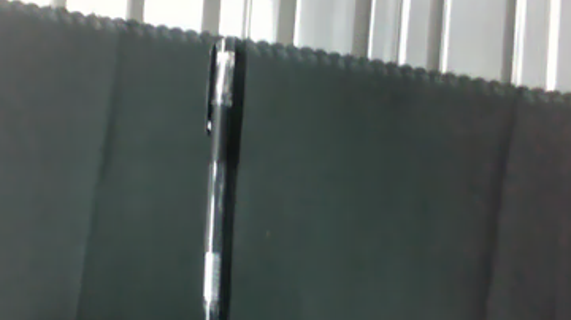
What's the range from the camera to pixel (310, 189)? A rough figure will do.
approximately 374 mm

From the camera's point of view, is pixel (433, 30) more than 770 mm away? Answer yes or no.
no

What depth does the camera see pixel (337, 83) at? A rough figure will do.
approximately 381 mm

